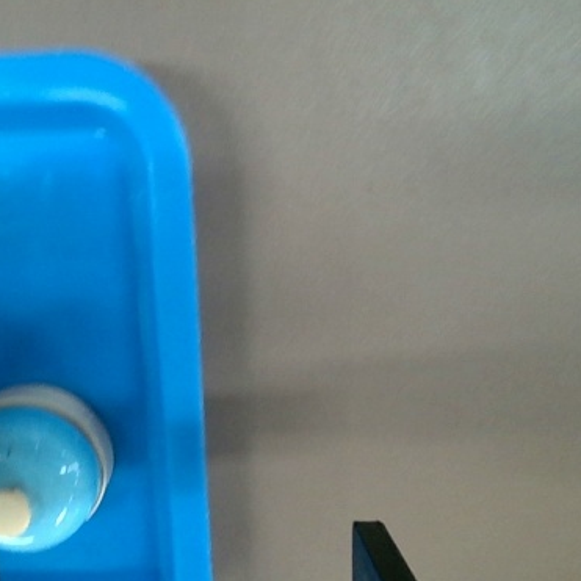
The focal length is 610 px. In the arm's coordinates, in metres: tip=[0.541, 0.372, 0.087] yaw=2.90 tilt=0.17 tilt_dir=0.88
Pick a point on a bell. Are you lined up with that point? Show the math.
Bell: pixel (27, 469)
Going straight down, the gripper lands at: (193, 439)
Error right in the picture ≈ -0.061 m
Error up in the picture ≈ -0.011 m
Picture right, in the arm's axes = (cos(yaw), sin(yaw)) = (cos(2.90), sin(2.90)) = (-0.971, 0.239)
Picture up, in the arm's axes = (-sin(yaw), cos(yaw)) = (-0.239, -0.971)
Move = error right × picture right + error up × picture up = -0.061 × (-0.971, 0.239) + (-0.011) × (-0.239, -0.971) = (0.062, -0.004) m
Target = tip + move = (0.541, 0.372) + (0.062, -0.004) = (0.603, 0.368) m
Length of the move = √(0.062² + (-0.004)²) = 0.062 m
Lined up (within 0.02 m)? 0.062 ≥ 0.02, so no
